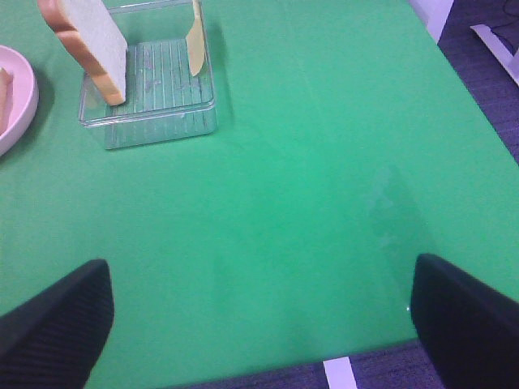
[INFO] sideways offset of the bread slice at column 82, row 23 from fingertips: 163 mm to the left.
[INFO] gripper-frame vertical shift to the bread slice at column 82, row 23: 73 mm up.
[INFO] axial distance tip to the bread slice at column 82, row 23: 321 mm.
